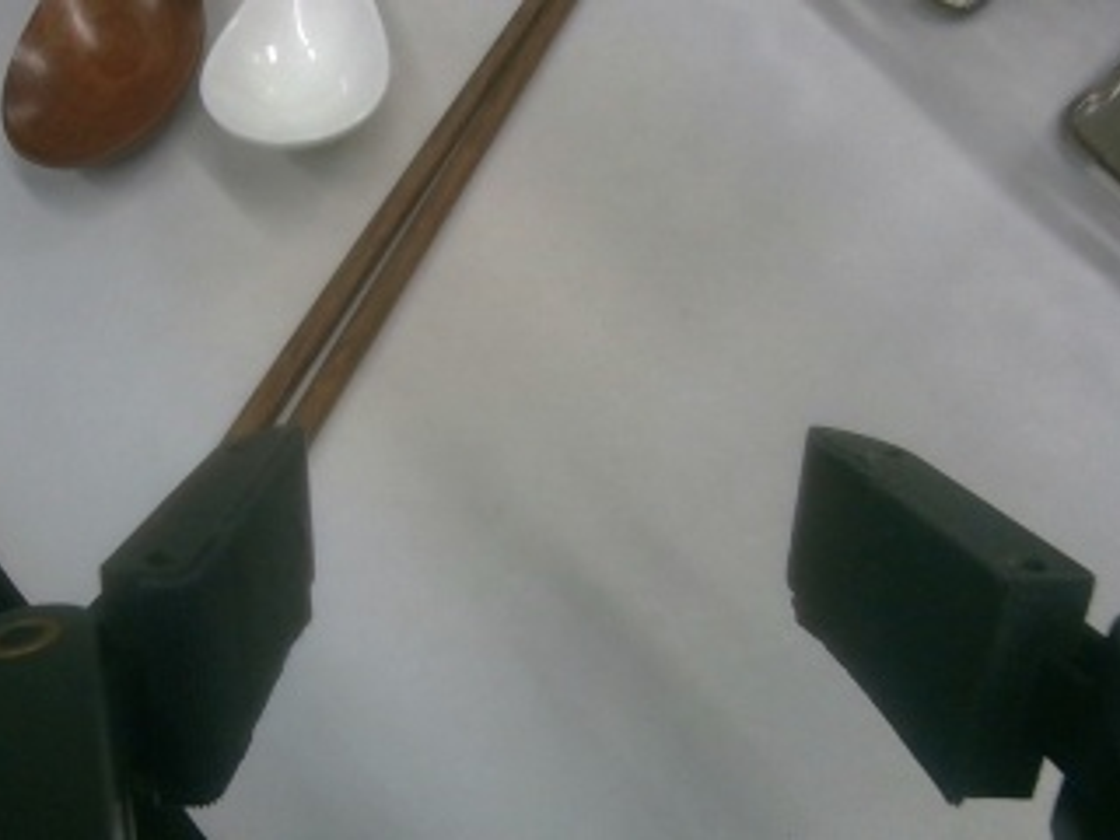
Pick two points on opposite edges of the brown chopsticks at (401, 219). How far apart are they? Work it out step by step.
Real size ~ 1.4 cm
Edge pixels: (383, 207), (433, 240)
Size in the image = sqrt((433 - 383)**2 + (240 - 207)**2) = 60 px
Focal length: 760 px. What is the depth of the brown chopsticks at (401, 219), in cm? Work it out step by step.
Depth = focal length * real size / size in the image = 760 * 1.4 / 60 = 17.7 cm
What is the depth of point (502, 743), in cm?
16.1
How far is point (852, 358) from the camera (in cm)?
18.0
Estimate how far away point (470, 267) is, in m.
0.182
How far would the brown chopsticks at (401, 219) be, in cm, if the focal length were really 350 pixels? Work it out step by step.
Depth = focal length * real size / size in the image = 350 * 1.4 / 60 = 8.2 cm
